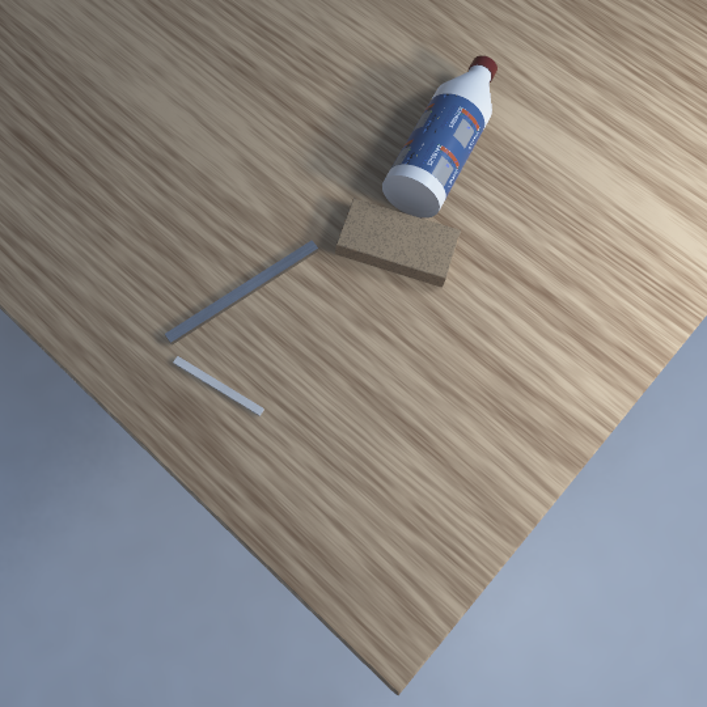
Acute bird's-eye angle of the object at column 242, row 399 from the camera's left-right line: 30 deg
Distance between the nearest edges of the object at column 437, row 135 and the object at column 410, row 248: 0.9 centimeters
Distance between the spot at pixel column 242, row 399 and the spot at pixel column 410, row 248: 23.6 centimeters
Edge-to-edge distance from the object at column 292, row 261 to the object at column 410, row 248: 1.8 centimeters
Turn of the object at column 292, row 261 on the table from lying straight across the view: 37 deg
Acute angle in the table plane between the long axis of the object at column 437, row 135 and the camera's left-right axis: 63 deg
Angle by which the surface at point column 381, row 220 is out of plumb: 90 deg
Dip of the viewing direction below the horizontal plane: 69 deg
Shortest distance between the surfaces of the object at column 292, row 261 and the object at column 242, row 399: 1.5 centimeters
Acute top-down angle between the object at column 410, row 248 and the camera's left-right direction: 18 deg
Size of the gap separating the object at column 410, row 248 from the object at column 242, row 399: 18.6 centimeters
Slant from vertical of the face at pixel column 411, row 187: 0 deg
